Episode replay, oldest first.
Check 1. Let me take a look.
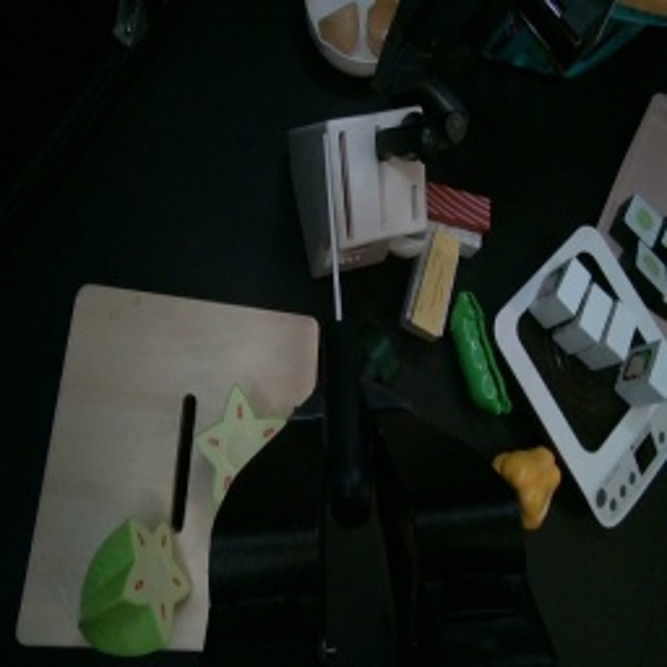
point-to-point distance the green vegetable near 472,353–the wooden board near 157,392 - 249 millimeters
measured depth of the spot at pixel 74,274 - 329 millimeters
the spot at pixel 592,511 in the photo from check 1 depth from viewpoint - 337 millimeters
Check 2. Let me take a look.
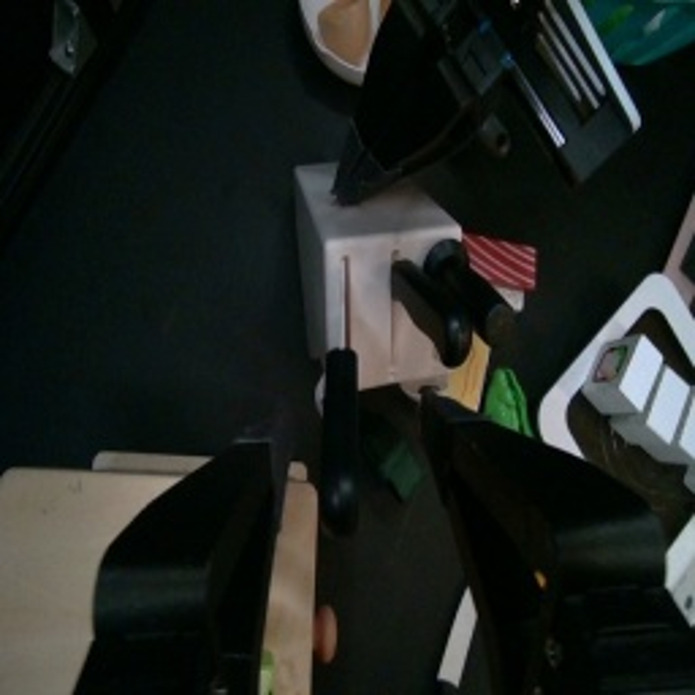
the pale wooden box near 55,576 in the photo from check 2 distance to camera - 183 millimeters
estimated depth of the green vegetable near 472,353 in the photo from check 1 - 349 millimeters
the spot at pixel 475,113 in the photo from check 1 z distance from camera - 411 millimeters
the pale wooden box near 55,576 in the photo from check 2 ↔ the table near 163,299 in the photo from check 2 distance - 151 millimeters
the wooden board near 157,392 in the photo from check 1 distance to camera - 229 millimeters
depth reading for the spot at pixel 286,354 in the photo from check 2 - 304 millimeters
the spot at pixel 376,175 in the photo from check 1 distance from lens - 266 millimeters
